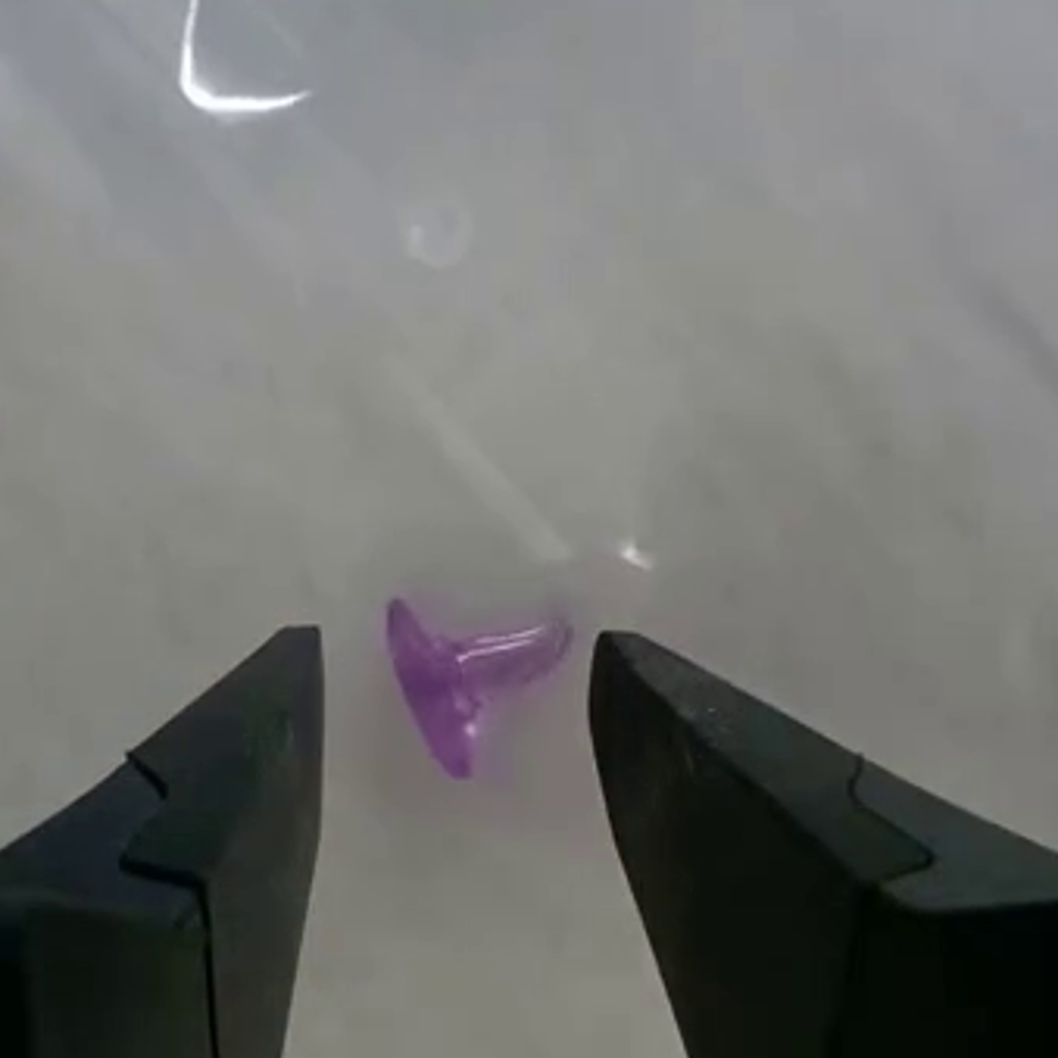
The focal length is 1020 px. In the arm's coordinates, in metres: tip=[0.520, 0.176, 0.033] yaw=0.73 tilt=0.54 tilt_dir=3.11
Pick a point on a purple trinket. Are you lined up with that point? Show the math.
Purple trinket: pixel (466, 675)
Where the gripper would land: (547, 664)
Error right in the picture ≈ -0.011 m
Error up in the picture ≈ -0.002 m
Picture right, in the arm's axes = (cos(yaw), sin(yaw)) = (cos(0.73), sin(0.73)) = (0.745, 0.667)
Picture up, in the arm's axes = (-sin(yaw), cos(yaw)) = (-0.667, 0.745)
Move = error right × picture right + error up × picture up = -0.011 × (0.745, 0.667) + (-0.002) × (-0.667, 0.745) = (-0.007, -0.009) m
Target = tip + move = (0.520, 0.176) + (-0.007, -0.009) = (0.513, 0.167) m
Length of the move = √((-0.007)² + (-0.009)²) = 0.011 m
Lined up (within 0.02 m)? 0.011 < 0.02, so yes
